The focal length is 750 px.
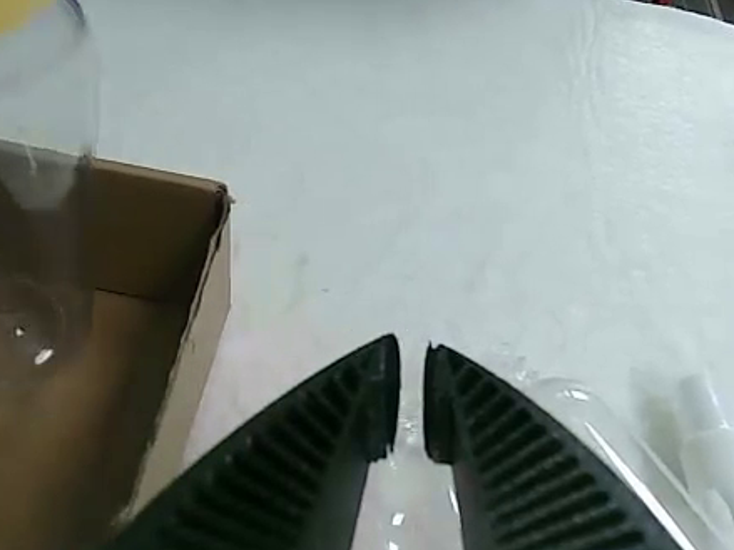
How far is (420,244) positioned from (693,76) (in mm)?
213

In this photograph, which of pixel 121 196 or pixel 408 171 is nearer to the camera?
pixel 121 196

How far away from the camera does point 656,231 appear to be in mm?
311

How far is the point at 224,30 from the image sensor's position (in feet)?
1.203

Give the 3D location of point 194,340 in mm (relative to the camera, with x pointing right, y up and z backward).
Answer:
(-43, -16, -195)

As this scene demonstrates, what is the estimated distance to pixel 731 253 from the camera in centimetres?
30.8

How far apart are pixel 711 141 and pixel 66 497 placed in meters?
0.318

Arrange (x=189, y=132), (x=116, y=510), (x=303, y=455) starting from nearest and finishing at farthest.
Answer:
(x=303, y=455)
(x=116, y=510)
(x=189, y=132)

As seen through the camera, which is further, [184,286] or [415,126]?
[415,126]

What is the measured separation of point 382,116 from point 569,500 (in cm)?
26.6

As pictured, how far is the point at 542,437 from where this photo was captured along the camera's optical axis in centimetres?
10.8

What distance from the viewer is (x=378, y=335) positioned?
256 mm

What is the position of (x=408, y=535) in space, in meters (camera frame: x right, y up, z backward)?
(0.012, -0.073, -0.211)

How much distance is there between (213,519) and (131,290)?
0.159 meters

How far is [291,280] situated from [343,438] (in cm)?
15.8

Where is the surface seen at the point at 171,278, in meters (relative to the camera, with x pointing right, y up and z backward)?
(-0.059, -0.001, -0.238)

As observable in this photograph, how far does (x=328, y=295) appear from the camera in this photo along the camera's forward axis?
265 millimetres

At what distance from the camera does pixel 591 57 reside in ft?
1.287

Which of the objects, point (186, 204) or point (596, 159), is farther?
point (596, 159)

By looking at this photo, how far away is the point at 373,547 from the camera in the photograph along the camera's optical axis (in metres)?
0.208

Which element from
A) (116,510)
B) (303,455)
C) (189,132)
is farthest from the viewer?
(189,132)

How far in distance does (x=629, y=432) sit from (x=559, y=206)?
10.9 centimetres

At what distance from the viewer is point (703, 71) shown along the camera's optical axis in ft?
1.308
